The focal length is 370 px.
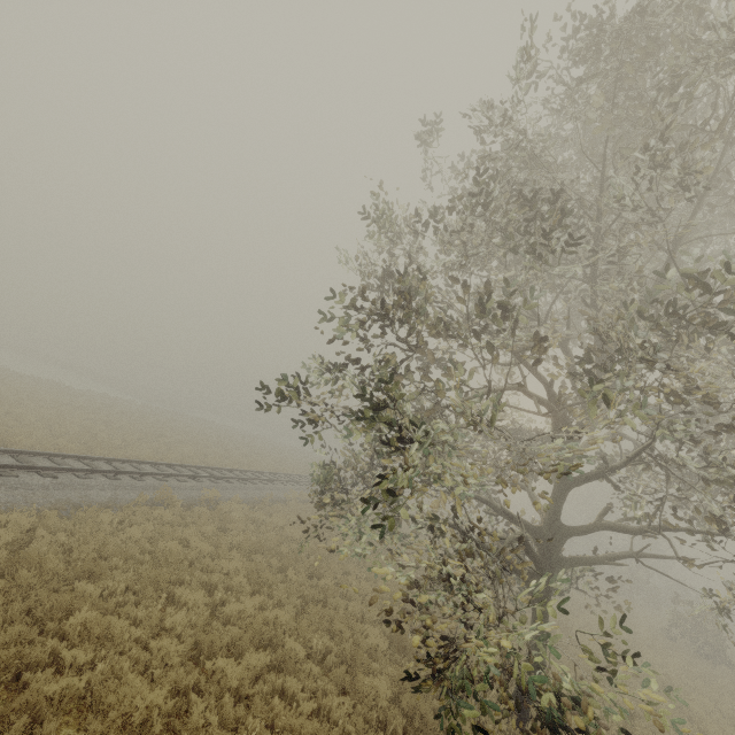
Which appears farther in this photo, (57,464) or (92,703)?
(57,464)

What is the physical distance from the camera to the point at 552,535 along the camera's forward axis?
9586mm

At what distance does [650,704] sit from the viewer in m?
4.63

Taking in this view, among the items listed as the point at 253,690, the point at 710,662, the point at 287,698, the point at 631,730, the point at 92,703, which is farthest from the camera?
the point at 710,662

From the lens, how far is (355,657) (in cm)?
833

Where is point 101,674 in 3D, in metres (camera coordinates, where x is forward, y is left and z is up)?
(5.91, 4.27, -4.94)

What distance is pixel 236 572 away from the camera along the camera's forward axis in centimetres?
1052

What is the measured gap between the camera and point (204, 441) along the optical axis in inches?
1260

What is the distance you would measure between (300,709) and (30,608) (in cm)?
523

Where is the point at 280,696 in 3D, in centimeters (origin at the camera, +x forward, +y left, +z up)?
(699, 165, -626)

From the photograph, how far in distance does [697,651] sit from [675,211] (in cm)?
2279

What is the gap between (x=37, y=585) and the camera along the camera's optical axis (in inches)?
271

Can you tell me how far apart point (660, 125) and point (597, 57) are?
1.94 meters

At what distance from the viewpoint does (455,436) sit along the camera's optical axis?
6898mm

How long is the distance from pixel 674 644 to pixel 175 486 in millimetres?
26557

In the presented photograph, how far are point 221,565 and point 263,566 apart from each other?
135 centimetres

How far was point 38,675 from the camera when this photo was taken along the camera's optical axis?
17.7ft

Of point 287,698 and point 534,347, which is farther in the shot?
point 287,698

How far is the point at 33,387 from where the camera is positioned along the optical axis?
27.4 meters

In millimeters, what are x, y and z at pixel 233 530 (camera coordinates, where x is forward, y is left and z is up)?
(13555, 4935, -5994)

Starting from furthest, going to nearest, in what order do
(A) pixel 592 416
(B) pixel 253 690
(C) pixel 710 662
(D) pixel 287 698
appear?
(C) pixel 710 662
(D) pixel 287 698
(B) pixel 253 690
(A) pixel 592 416

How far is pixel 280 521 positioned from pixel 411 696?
978cm
